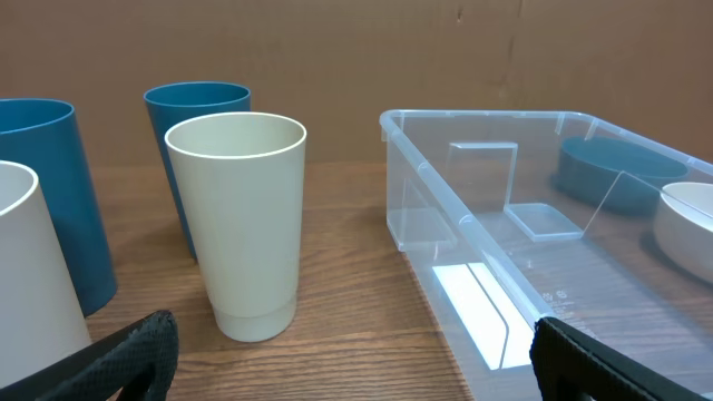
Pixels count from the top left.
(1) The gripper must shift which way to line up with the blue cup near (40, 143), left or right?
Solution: For the blue cup near (40, 143), it's left.
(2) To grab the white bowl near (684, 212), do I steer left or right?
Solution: Right, I think.
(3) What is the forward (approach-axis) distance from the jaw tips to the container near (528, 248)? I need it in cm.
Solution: Roughly 28.6cm ahead of the tips.
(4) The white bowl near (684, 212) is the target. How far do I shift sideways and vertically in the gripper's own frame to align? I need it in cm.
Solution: It's 30.7cm right and 8.4cm down.
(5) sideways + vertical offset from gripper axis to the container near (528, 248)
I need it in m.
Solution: You'd move 0.200m right and 0.164m down.
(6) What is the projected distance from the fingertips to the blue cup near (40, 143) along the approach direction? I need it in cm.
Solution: Close to 15.4cm.
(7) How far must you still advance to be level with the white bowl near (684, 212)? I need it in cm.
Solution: That'd be 22.8cm.
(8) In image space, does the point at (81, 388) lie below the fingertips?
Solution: Yes.
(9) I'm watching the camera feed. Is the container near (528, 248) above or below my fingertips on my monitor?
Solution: In the image, the container near (528, 248) is above the fingertips.
